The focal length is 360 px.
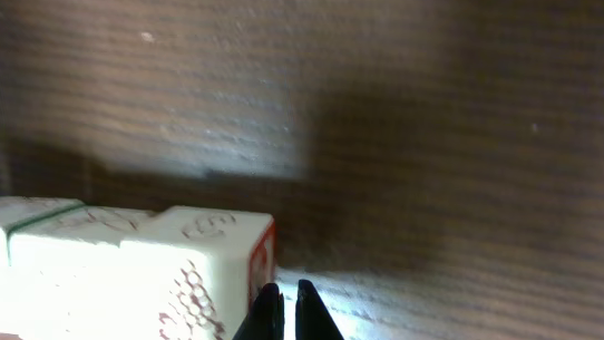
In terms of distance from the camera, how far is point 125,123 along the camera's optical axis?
10.6 centimetres

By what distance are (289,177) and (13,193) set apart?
3.68 inches

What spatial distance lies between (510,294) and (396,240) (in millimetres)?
34

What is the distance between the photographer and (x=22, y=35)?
0.106 meters

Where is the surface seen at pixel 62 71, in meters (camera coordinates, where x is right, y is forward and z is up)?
(-0.073, 0.106, 0.030)

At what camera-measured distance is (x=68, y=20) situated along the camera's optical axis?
0.339ft

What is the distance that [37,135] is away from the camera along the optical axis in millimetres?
110

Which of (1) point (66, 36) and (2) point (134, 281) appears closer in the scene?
(2) point (134, 281)

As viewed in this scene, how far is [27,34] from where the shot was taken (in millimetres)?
105

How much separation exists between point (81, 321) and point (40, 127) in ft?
0.209

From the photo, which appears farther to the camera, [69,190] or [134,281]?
[69,190]

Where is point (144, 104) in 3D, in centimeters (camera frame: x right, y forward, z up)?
(-4.7, 10.4, 1.9)

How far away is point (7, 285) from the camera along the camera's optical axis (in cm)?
8.4

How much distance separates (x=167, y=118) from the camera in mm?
104

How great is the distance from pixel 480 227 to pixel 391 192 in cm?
2.5

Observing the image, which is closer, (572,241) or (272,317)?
(272,317)

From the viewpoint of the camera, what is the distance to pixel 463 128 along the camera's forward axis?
9.6cm

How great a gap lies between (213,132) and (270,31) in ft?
0.104

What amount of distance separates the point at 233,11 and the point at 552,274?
11.1 cm

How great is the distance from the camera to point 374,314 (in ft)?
0.347

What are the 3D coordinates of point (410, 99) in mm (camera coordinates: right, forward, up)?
(28, 96, 18)
